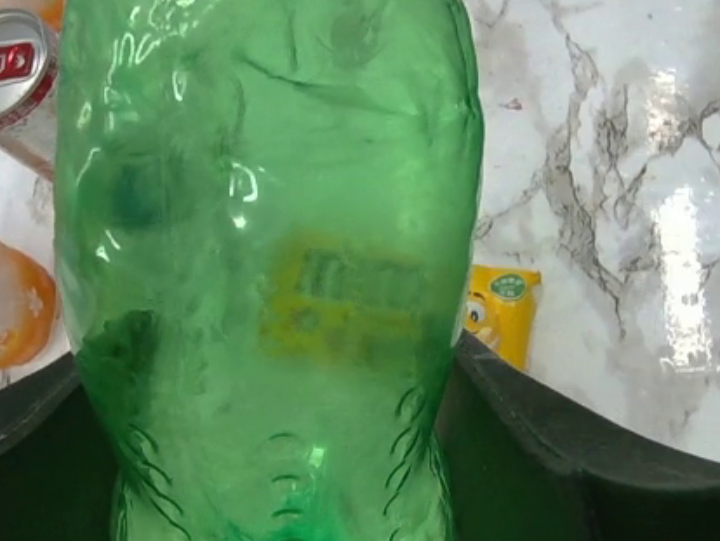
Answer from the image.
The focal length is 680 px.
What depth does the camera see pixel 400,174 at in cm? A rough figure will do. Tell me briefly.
Somewhere near 8 cm.
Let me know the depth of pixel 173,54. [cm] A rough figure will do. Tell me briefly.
Estimated at 7 cm.
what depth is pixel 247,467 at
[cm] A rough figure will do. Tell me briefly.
About 8 cm from the camera.
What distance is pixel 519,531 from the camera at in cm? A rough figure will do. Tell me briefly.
Maybe 9 cm.
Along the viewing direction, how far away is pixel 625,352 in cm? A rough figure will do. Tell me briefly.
Its depth is about 31 cm.
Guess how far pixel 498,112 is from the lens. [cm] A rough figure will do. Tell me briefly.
Approximately 35 cm.
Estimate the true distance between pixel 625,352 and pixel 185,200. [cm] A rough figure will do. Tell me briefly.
I'd say 27 cm.
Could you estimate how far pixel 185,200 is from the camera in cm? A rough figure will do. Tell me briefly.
Depth: 7 cm.
